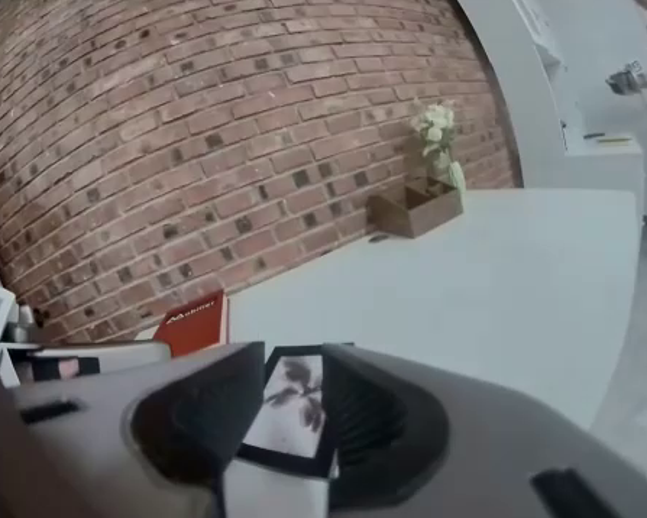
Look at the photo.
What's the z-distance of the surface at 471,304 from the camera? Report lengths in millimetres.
267 millimetres
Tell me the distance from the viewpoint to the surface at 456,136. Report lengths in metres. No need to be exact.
0.75 metres
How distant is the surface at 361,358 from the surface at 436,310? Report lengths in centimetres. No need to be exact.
24 centimetres
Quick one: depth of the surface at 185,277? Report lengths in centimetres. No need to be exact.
51 centimetres
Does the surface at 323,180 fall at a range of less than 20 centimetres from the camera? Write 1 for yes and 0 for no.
0
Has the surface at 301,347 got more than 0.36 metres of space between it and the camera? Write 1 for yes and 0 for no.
0
